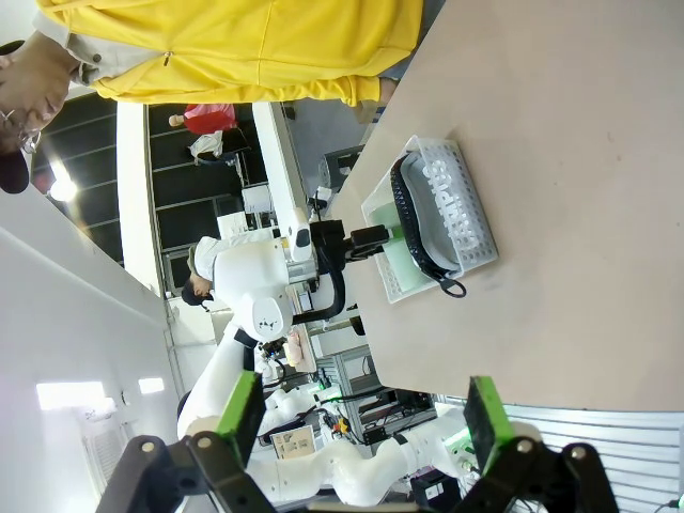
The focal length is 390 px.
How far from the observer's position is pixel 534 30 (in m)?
0.341

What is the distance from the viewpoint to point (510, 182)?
1.506 feet

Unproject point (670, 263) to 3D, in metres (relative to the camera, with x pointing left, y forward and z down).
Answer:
(-0.304, 0.260, -0.005)

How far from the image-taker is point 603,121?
0.993 ft

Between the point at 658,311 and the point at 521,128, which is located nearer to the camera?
the point at 658,311

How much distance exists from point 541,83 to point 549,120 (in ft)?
0.144

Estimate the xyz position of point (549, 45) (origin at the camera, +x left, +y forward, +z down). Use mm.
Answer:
(-234, 332, -244)

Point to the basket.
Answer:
[476,229]

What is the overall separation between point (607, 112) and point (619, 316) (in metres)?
0.209

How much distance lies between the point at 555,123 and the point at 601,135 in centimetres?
6.2

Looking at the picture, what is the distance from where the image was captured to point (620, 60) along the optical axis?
256 millimetres

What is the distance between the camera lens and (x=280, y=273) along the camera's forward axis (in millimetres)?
660

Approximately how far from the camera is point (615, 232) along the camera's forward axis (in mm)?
321

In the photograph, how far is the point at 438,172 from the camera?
19.36 inches

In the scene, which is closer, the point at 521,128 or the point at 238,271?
the point at 521,128

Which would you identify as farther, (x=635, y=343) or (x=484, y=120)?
(x=484, y=120)

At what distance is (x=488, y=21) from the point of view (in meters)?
0.400

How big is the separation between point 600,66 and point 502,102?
0.507 ft
